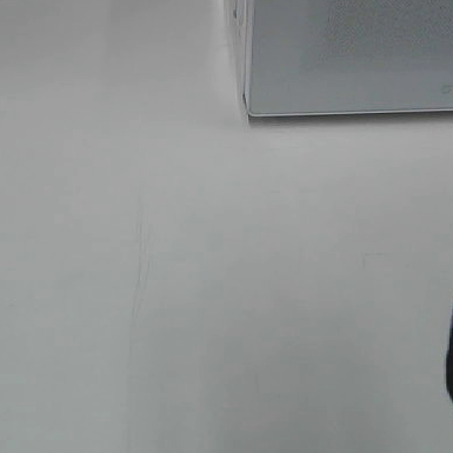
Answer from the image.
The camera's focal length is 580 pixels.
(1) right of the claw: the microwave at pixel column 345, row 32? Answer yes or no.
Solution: yes
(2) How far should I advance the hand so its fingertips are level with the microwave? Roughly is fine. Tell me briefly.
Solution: Close to 40cm.
